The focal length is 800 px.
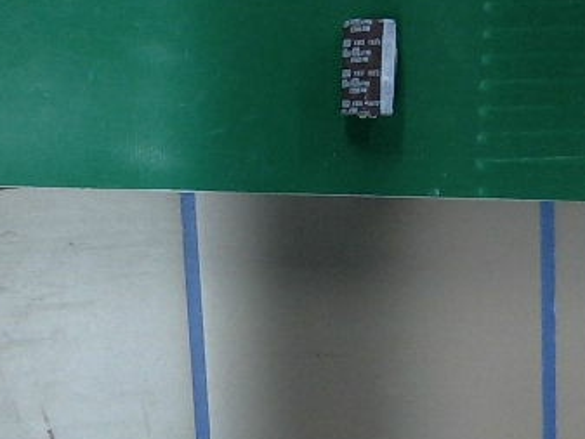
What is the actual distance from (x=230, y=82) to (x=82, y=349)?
212 millimetres

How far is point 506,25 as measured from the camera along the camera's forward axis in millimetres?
472

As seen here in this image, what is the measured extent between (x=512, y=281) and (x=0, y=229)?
348 millimetres

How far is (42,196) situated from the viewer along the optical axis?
0.525m

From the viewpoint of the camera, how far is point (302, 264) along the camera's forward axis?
54.4 cm

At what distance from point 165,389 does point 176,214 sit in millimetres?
120

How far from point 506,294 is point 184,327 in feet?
0.725

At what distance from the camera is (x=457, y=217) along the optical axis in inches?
21.66

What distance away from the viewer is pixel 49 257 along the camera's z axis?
1.734 feet

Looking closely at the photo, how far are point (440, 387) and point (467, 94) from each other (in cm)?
20.9

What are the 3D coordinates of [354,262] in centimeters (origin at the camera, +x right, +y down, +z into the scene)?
(4.2, 3.0, 54.7)

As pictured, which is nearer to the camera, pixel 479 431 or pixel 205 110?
pixel 205 110

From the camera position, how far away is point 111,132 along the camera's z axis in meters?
0.454

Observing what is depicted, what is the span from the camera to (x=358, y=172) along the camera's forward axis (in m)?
0.469

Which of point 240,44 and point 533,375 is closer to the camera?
point 240,44

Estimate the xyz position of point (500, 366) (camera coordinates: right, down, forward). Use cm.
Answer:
(14.4, 10.2, 56.3)

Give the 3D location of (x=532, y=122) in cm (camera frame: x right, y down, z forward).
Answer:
(14.0, -5.7, 47.7)

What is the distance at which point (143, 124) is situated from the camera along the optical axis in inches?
17.94

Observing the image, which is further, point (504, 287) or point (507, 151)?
point (504, 287)

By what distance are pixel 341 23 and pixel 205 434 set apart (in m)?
0.288

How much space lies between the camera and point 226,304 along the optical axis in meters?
0.542
